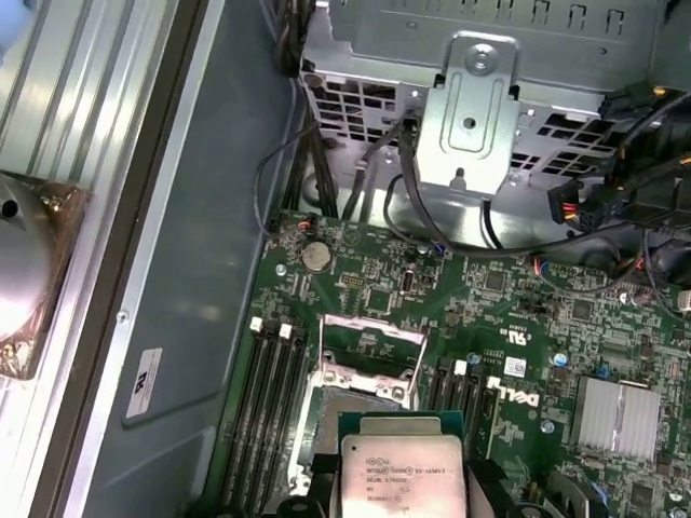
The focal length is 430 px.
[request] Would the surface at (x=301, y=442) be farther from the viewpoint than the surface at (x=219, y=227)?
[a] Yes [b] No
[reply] a
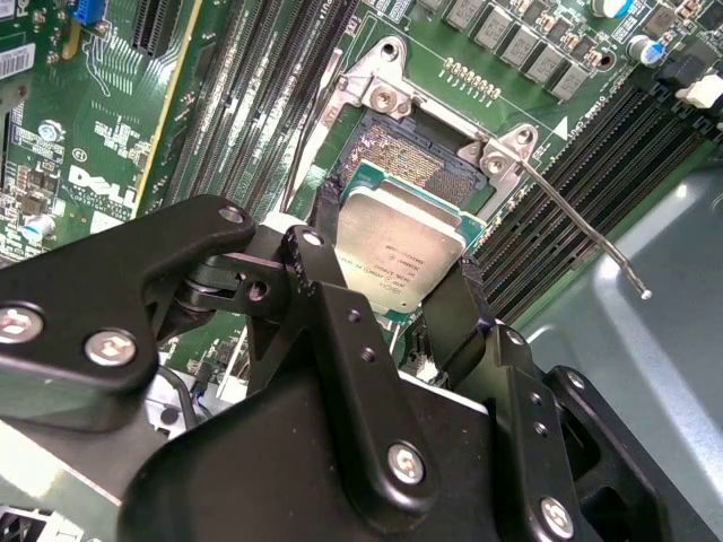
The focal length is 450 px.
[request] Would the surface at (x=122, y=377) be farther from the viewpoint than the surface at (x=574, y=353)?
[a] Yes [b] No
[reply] b
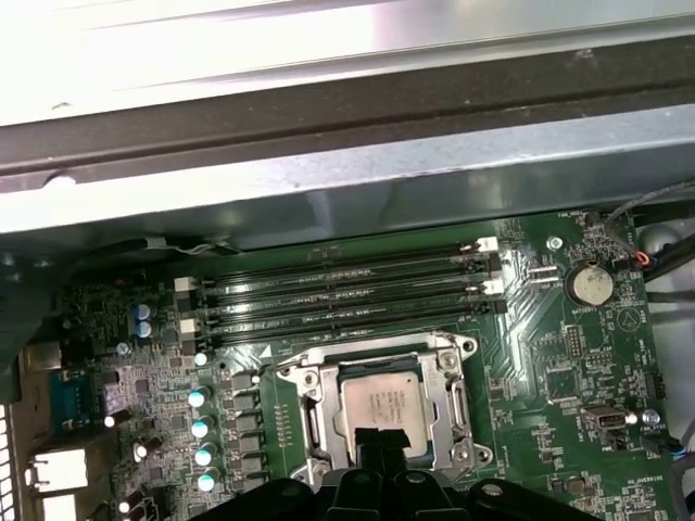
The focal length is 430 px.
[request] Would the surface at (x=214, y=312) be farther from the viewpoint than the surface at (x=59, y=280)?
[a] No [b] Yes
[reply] b
